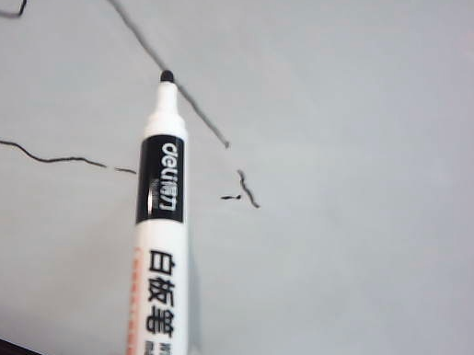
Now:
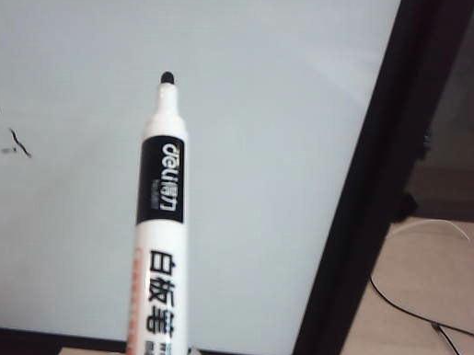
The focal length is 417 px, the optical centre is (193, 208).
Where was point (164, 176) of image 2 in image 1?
moved
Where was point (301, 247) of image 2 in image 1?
out of view
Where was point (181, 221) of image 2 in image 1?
moved
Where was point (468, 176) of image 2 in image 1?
out of view
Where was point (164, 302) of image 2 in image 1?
moved
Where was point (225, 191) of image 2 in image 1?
out of view
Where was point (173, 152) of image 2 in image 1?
moved
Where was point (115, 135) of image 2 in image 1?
[396, 194]
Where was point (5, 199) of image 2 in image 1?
[216, 259]
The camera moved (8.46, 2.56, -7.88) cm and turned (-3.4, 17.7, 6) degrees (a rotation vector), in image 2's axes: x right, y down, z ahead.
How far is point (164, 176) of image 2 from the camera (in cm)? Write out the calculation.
Match in image 1: it moved, so can't triangulate
Depth by eye ≈ 11.0 cm
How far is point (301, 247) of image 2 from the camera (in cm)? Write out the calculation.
Match in image 1: out of view, so can't triangulate
Depth by eye ≈ 33.3 cm
